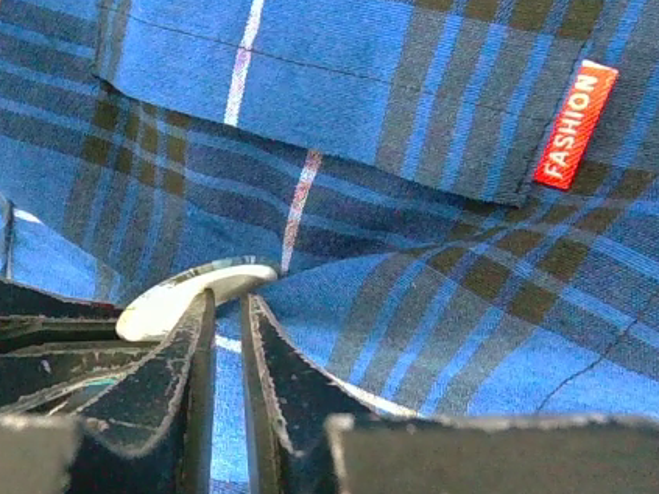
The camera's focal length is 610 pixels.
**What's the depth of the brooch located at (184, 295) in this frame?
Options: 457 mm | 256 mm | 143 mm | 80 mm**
143 mm

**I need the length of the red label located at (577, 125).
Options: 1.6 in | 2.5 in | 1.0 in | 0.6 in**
1.0 in

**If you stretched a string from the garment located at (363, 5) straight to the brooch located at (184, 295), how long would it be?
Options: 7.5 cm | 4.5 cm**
7.5 cm

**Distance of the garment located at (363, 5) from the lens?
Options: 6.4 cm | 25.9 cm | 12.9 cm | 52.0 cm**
12.9 cm

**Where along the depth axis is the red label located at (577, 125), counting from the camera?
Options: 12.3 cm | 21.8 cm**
12.3 cm

